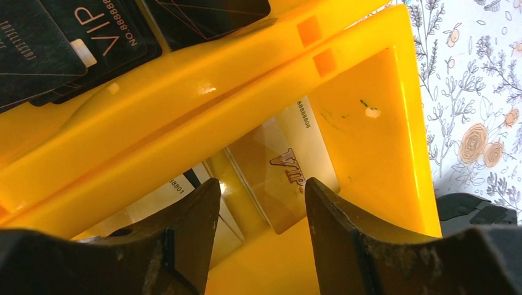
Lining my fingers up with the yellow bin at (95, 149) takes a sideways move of four centimetres left.
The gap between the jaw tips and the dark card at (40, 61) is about eleven centimetres.
